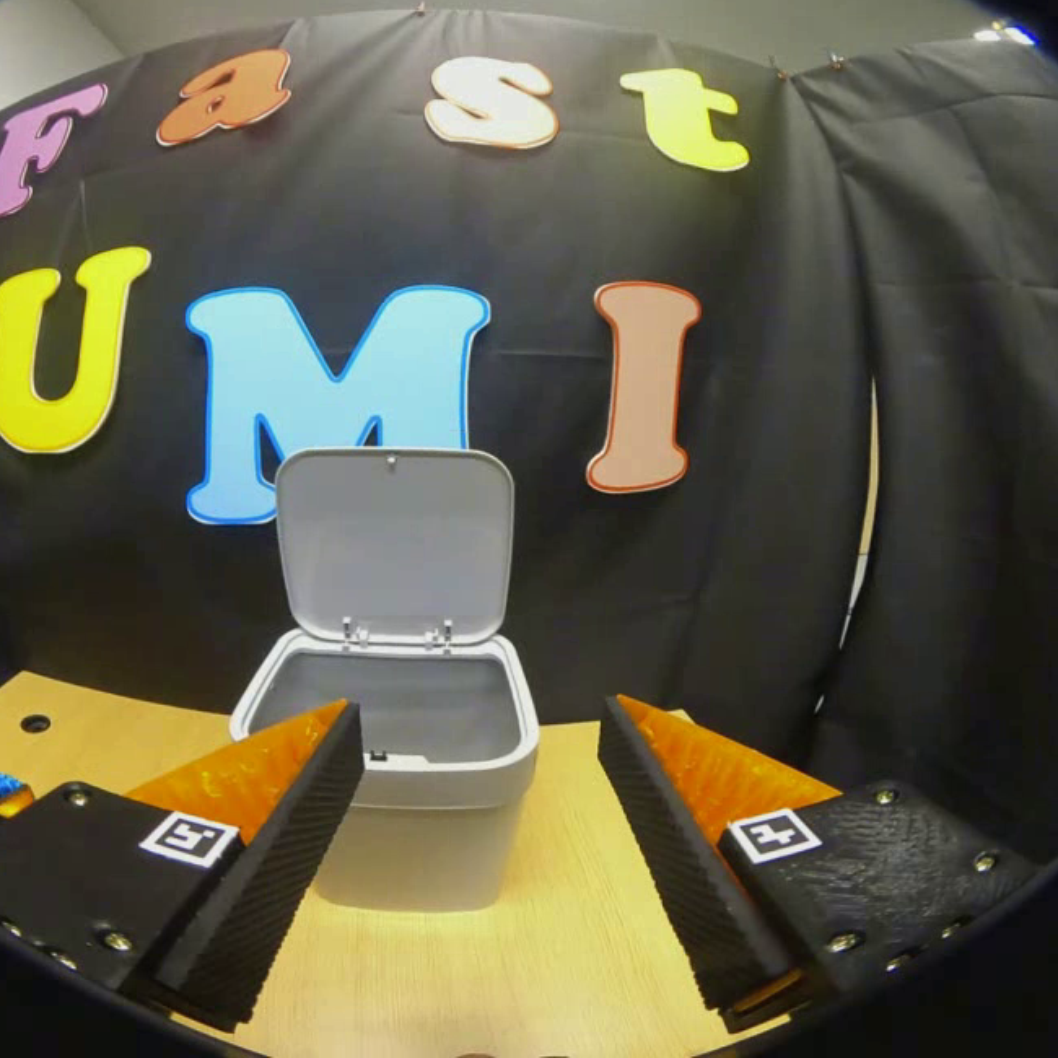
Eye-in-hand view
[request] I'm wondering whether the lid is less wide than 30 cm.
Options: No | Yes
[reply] Yes
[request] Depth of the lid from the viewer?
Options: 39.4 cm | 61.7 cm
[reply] 39.4 cm
